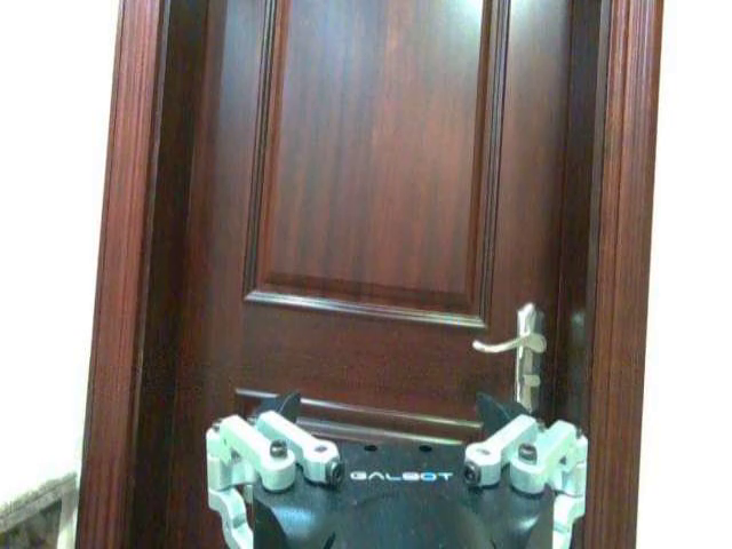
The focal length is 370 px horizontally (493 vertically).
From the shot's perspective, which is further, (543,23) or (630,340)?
(543,23)

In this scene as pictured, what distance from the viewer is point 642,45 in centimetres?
54.0

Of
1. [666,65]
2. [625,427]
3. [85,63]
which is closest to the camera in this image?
[625,427]

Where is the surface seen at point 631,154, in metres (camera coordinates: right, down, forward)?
(0.378, -0.135, 0.536)

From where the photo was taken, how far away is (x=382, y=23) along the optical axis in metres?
0.689

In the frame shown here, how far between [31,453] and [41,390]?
0.235 feet

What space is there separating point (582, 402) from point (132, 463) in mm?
709

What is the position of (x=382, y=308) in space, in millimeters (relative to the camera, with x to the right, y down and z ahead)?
(18, 41, 669)

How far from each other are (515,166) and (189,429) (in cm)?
69.9

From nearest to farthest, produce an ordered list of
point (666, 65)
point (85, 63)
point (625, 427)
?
1. point (625, 427)
2. point (666, 65)
3. point (85, 63)

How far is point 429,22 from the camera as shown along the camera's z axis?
68.2 centimetres

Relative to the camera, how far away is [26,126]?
2.040 feet

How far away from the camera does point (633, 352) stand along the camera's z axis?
52.3 cm

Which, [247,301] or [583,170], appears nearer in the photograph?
[583,170]

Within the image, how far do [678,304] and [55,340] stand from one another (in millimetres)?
974

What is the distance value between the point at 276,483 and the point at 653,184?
2.016 ft

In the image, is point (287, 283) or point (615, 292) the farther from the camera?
point (287, 283)

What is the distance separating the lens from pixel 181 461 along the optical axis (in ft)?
2.237

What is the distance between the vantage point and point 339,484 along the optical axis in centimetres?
12.6

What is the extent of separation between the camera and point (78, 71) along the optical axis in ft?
2.042

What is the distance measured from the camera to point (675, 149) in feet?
1.806

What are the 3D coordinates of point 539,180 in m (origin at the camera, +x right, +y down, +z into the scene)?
(0.296, -0.131, 0.655)

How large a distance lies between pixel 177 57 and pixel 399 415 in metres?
0.613
